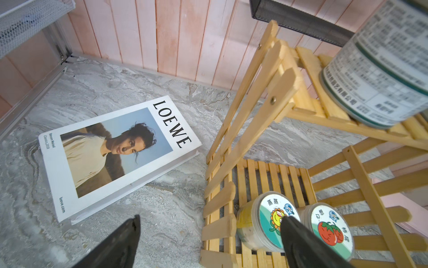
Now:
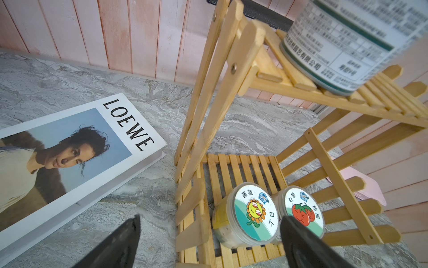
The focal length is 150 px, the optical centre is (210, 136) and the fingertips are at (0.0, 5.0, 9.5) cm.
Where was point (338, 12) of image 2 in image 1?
[378, 59]
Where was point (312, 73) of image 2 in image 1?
[348, 107]
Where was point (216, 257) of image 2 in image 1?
[236, 254]
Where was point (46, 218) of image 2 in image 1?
[111, 192]
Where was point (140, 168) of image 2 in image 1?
[178, 162]
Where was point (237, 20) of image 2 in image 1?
[280, 59]
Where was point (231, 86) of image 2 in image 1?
[269, 114]
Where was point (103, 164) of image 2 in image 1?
[151, 155]
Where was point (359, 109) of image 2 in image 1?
[401, 141]
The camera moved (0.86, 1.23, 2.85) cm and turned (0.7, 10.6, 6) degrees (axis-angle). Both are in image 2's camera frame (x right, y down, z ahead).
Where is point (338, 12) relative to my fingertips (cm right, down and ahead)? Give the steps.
In image 1: (378, 59)
Lens distortion: small
Without the rotation = (378, 59) rotated by (-0.7, -10.6, -6) degrees = (318, 60)
Parallax in y = 60 − 12 = 48 px
Pixels from centre = 60 − 136 = -76 px
Depth = (focal length × move down − pixels from centre × move ahead) ÷ parallax = (150 × 1.23 − (-76) × 2.85) ÷ 48 = (184.5 − (-216.6)) ÷ 48 = 401.1 ÷ 48 = 8.4 cm
Right of the camera ≈ 7.2 cm
Down from the camera ≈ -6.5 cm
From the fingertips = (right, down, depth) − fingertips = (7.2, -6.5, 8.4) − (0.0, 5.0, 9.5) = (7.2, -11.5, -1.1) cm
Between the fingers? no
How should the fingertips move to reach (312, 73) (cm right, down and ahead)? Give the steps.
In image 1: (348, 107)
Lens distortion: small, but non-square pixels can throw off triangulation
Estimated depth ≈ 10.8 cm
Right of the camera ≈ 7.4 cm
Down from the camera ≈ -4.3 cm
From the fingertips = (right, down, depth) − fingertips = (7.4, -4.3, 10.8) − (0.0, 5.0, 9.5) = (7.4, -9.3, 1.3) cm
Between the fingers? no
